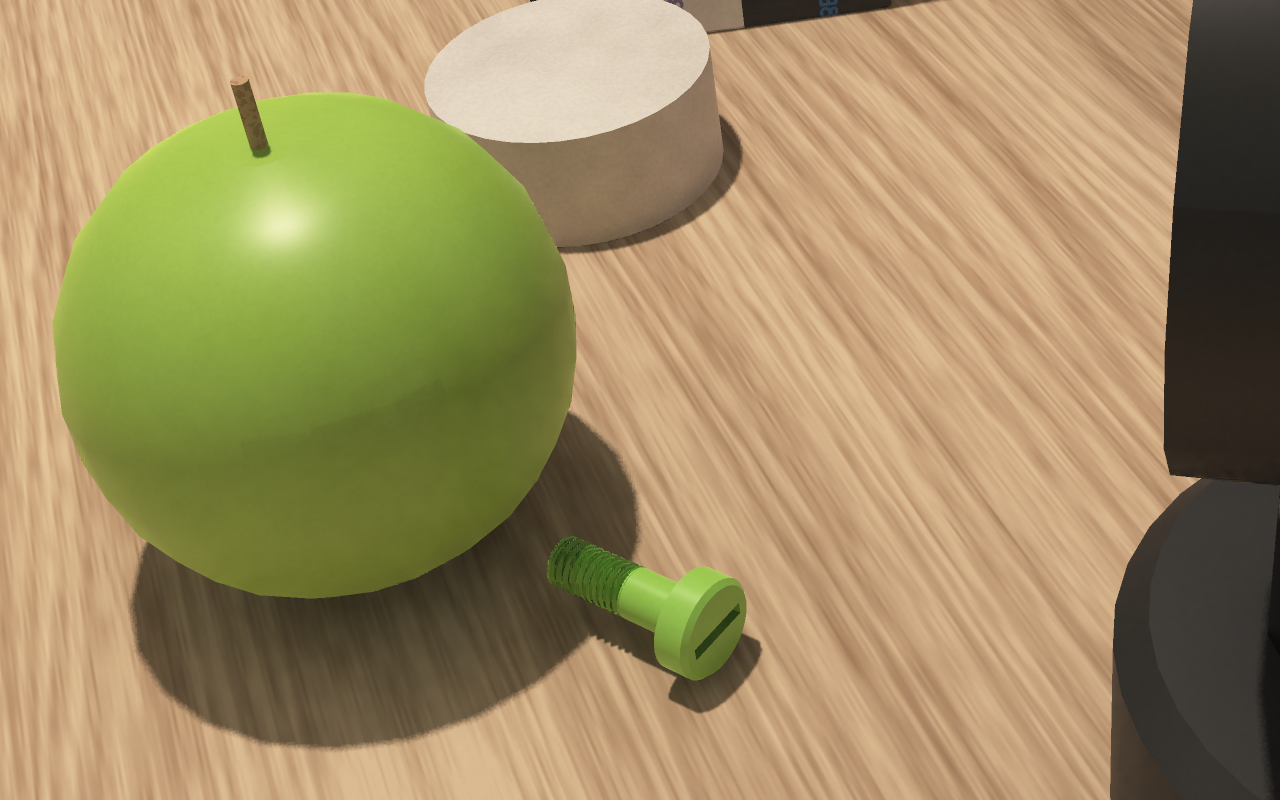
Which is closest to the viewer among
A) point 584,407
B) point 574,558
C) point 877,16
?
point 574,558

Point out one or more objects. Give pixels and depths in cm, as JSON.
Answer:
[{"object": "bolt", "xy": [658, 604], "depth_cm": 27.5}]

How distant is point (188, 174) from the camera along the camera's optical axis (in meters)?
0.269

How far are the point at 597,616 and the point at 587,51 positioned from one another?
12.7cm

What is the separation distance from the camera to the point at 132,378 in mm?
261

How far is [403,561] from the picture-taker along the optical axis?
0.275 meters

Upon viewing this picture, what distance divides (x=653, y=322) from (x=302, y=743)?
10.2 centimetres

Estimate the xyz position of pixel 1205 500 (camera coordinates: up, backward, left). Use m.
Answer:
(-0.012, -0.242, -0.069)

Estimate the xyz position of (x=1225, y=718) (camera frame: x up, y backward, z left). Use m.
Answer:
(-0.035, -0.216, -0.064)

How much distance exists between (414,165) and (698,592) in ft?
0.229

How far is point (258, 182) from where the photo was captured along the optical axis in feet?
0.865

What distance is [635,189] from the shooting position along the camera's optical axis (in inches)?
14.09

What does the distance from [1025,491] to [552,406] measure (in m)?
0.073

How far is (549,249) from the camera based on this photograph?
284 mm

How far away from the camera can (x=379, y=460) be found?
0.260 metres

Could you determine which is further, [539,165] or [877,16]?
[877,16]

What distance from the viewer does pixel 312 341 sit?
0.836 feet

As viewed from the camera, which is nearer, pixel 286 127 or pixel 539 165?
pixel 286 127
